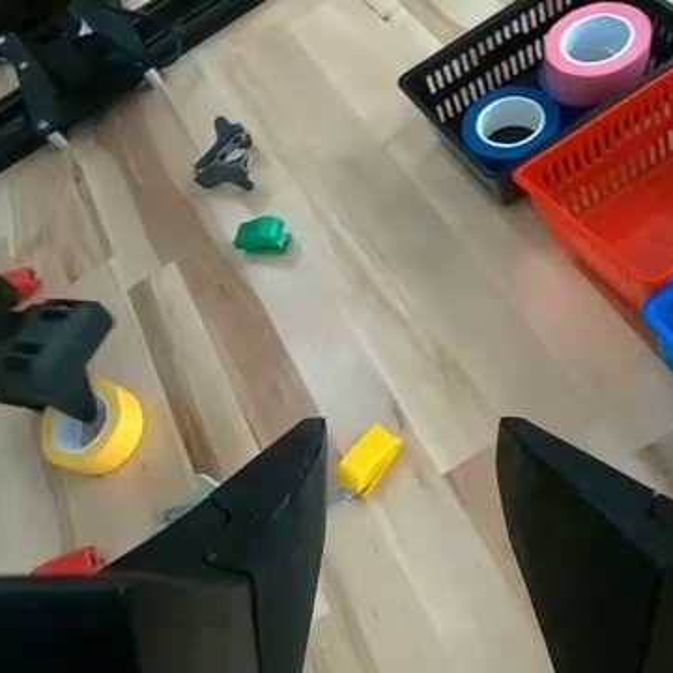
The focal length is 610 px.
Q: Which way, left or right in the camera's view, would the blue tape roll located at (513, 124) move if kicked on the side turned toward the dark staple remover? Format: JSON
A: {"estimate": "right"}
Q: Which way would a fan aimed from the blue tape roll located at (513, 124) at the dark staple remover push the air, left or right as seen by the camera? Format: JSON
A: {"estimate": "left"}
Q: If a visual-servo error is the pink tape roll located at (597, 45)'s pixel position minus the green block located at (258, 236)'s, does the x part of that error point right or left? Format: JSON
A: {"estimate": "right"}
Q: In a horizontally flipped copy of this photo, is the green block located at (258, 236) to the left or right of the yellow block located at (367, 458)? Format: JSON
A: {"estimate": "right"}
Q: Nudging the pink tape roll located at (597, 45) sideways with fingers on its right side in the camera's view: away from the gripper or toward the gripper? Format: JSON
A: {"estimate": "toward the gripper"}
